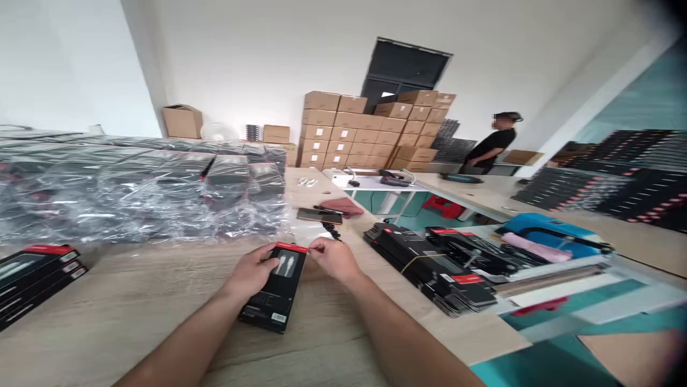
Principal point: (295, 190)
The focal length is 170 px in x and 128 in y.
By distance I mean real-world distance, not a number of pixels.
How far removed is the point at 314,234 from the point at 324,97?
2.186m

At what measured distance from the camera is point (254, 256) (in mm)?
331

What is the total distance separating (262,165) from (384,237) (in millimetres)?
410

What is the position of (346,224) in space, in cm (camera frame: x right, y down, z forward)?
(17.6, 15.8, 59.5)

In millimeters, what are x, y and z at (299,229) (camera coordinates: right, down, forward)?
(11, 165, 549)

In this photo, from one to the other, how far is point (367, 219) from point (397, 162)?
2302mm

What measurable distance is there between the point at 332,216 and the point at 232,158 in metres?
0.413

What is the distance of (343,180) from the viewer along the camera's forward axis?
41.73 inches

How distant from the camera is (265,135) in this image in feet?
7.560

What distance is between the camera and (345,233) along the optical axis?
0.544 meters

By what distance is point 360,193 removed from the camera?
156.4 centimetres

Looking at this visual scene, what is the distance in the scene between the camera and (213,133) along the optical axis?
1.429m

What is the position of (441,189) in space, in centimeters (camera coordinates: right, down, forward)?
(101.8, -1.4, 120.2)

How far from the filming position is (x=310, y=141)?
2.284 metres

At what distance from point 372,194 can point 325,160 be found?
115.7 centimetres

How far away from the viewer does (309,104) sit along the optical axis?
82.75 inches

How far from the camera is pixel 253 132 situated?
90.44 inches

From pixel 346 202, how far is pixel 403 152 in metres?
2.345
